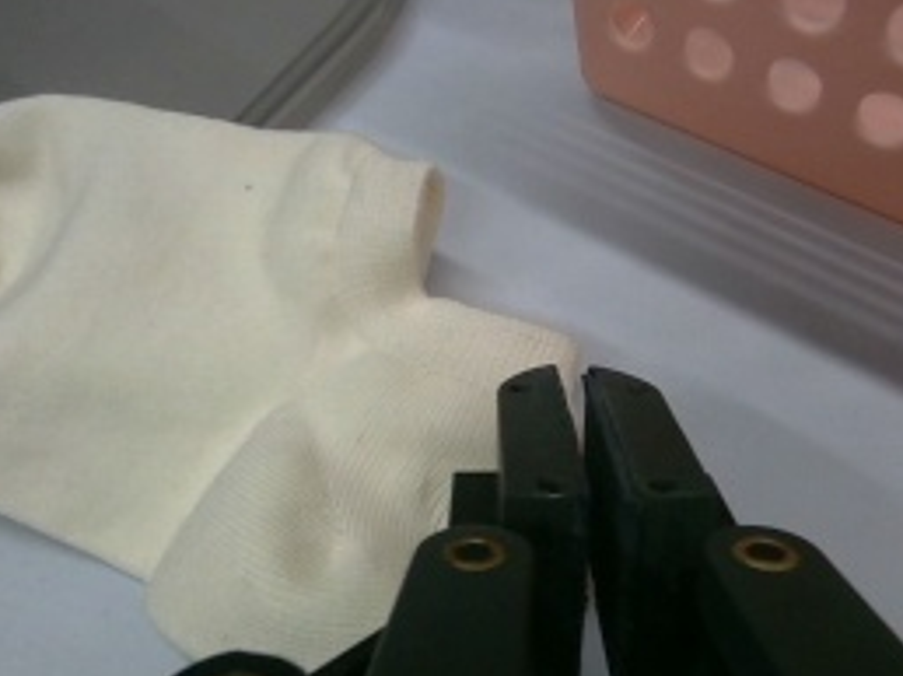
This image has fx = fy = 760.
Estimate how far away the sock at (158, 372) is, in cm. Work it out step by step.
Physical size ≈ 8.1 cm
Opposite edges: (58, 538), (303, 134)
Size in the image = √((303 − 58)² + (538 − 134)²) = 472 px
Depth = focal length × physical size ÷ size in the image = 760 × 8.1 ÷ 472 = 13.0 cm
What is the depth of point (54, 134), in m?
0.141
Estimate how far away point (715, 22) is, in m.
0.117
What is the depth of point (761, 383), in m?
0.123
